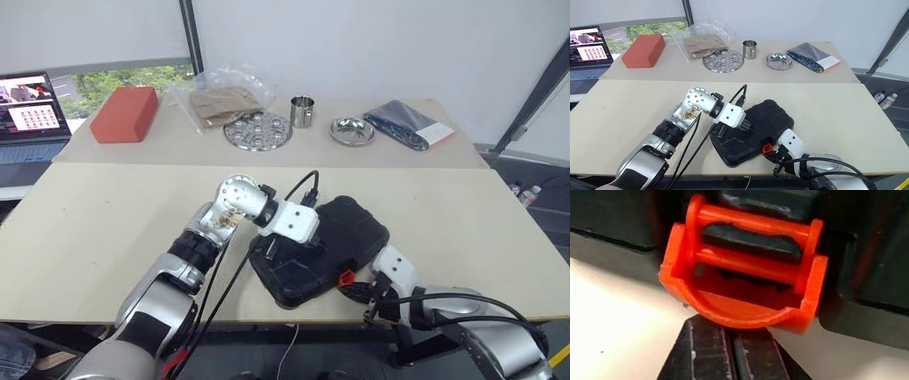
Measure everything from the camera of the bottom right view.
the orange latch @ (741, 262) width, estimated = 1.1 in.
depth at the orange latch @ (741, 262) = 3.0 in.
